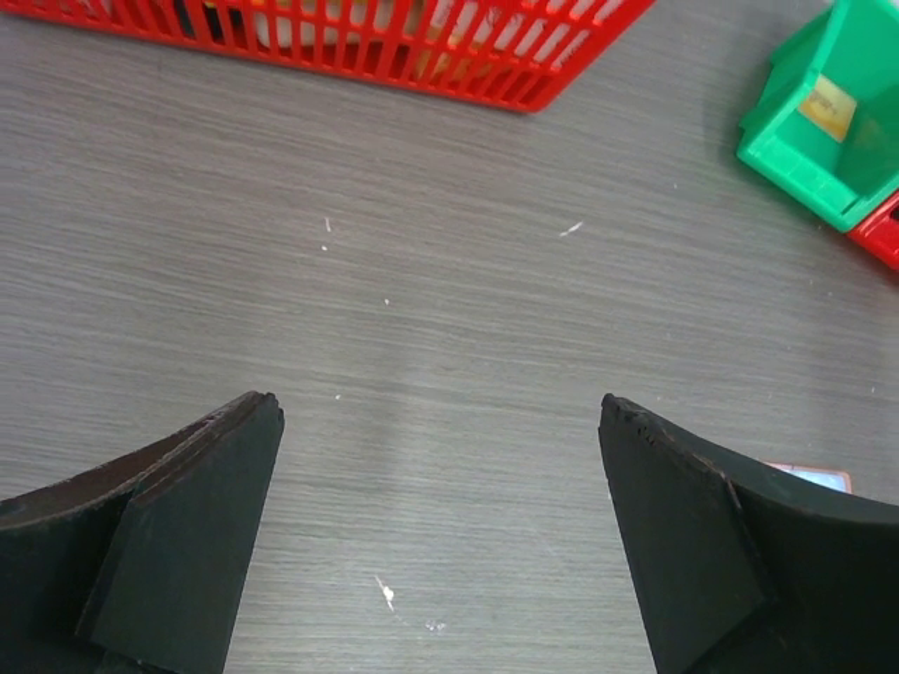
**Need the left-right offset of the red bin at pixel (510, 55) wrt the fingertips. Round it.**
Around 5 centimetres right.

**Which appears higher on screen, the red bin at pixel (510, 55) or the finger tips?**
The red bin at pixel (510, 55) is higher in the photo.

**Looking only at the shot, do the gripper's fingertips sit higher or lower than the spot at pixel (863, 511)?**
In the shot, the gripper's fingertips appear higher than the spot at pixel (863, 511).

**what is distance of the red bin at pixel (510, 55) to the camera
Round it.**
Estimated at 36 centimetres.

